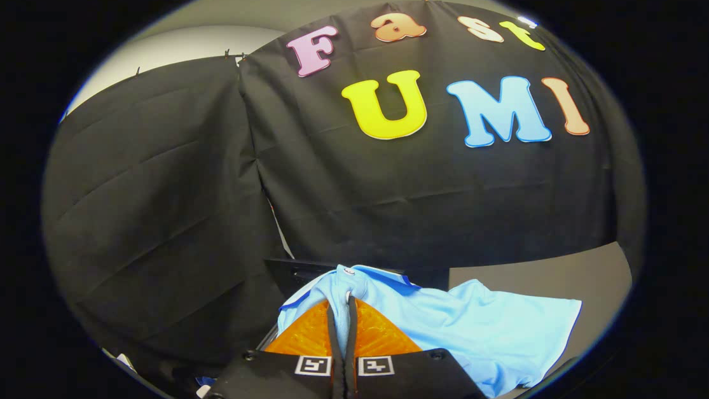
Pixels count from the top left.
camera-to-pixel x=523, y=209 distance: 62 cm
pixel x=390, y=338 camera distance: 8 cm
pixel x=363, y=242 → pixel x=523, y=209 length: 73 cm
